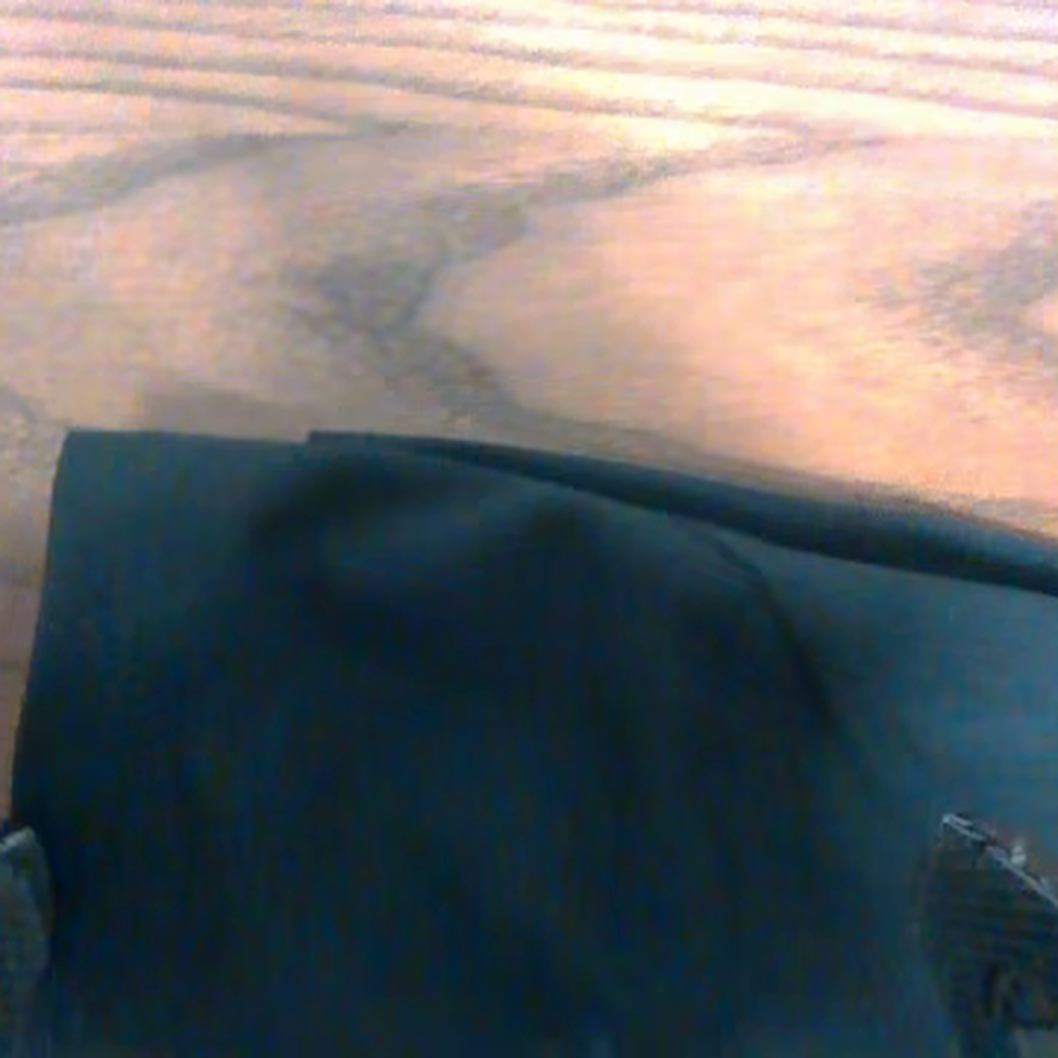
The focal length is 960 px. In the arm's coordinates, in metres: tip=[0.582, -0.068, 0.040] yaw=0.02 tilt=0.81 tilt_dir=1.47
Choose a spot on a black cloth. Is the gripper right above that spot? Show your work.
Black cloth: at (515, 730)
Where the gripper would land: (442, 868)
Offset right in the picture ~ 0.010 m
Offset up in the picture ~ 0.019 m
Picture right, in the arm's axes = (cos(yaw), sin(yaw)) = (cos(0.02), sin(0.02)) = (1.000, 0.020)
Picture up, in the arm's axes = (-sin(yaw), cos(yaw)) = (-0.020, 1.000)
Move = offset right * picture right + offset up * picture up = 0.010 * (1.000, 0.020) + 0.019 * (-0.020, 1.000) = (0.010, 0.019) m
Goal = tip + move = (0.582, -0.068) + (0.010, 0.019) = (0.592, -0.049) m
Distance to move = sqrt(0.010**2 + 0.019**2) = 0.021 m
Lined up (within 0.02 m)? 0.021 >= 0.02, so no
